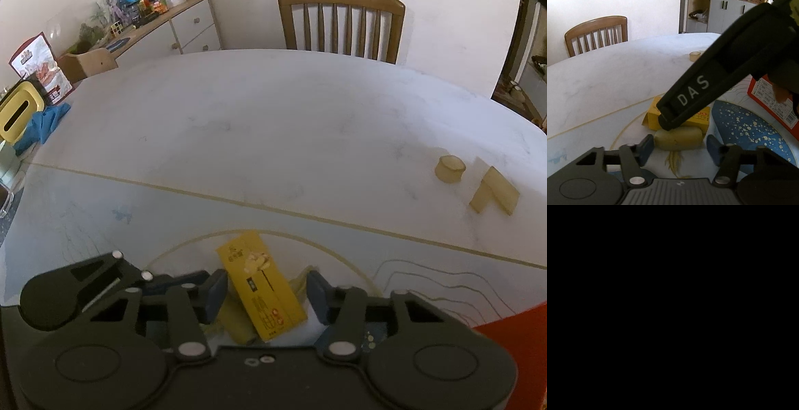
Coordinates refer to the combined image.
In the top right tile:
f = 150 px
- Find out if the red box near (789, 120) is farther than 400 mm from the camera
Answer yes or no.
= No
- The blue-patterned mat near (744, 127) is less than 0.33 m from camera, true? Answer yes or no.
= Yes
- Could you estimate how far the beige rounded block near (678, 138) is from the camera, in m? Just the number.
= 0.144
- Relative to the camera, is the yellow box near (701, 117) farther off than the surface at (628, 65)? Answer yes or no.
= No
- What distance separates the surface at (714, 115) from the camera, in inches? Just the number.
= 8.2
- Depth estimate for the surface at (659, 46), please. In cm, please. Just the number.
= 40.2
